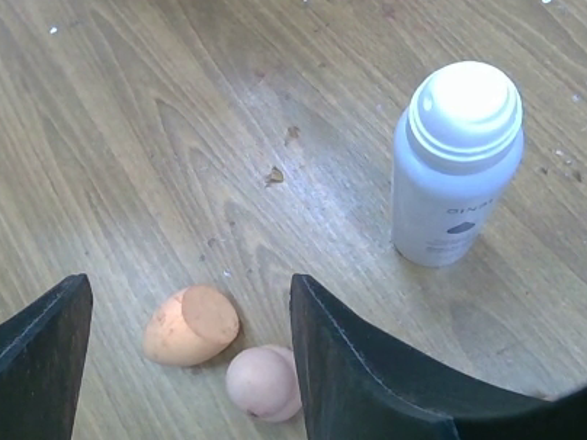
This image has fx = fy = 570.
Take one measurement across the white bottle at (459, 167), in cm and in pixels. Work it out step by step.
Real size ~ 4.2 cm
Edge pixels: (396, 131), (502, 192)
Apparent size = sqrt((502 - 396)**2 + (192 - 131)**2) = 122 px
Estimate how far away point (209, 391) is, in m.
0.32
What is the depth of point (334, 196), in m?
0.33
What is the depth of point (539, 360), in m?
0.28
